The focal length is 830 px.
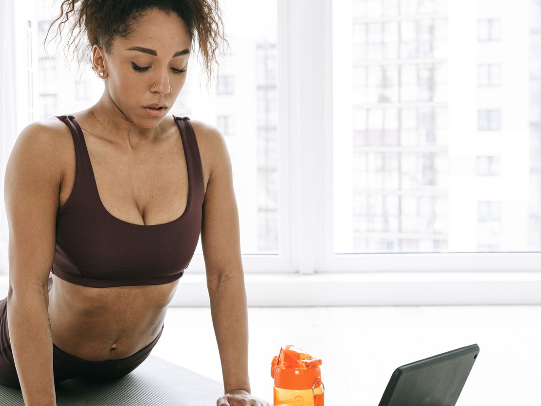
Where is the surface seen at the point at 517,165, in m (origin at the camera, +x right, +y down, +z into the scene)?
(0.99, -0.15, 3.37)

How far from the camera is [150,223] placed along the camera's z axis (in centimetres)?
165

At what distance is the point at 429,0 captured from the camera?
11.0 ft

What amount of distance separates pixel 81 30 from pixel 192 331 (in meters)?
1.28

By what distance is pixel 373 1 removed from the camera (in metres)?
3.35

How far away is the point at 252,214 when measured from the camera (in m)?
3.37

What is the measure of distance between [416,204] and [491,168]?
333 mm

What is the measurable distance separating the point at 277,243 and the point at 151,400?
5.23ft

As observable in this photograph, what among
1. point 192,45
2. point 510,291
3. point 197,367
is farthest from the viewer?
point 510,291

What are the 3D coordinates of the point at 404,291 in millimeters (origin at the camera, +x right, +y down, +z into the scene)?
(503, 333, 3152)

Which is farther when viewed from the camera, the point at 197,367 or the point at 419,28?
the point at 419,28

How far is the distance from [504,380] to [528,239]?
1.41 meters

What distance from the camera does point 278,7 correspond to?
330 centimetres

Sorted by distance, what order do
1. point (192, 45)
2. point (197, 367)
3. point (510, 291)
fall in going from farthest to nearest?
point (510, 291) > point (197, 367) > point (192, 45)

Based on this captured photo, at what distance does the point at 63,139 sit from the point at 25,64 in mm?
1886

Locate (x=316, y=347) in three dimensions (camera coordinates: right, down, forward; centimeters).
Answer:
(14, 42, 244)

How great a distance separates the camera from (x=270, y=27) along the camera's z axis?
3.34 meters

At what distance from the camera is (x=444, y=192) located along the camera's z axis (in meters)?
3.40

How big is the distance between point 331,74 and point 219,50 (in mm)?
468

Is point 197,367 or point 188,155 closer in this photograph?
point 188,155

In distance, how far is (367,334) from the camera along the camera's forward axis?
2625 mm

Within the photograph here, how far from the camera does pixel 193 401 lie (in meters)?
1.81

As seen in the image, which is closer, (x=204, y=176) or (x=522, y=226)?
(x=204, y=176)
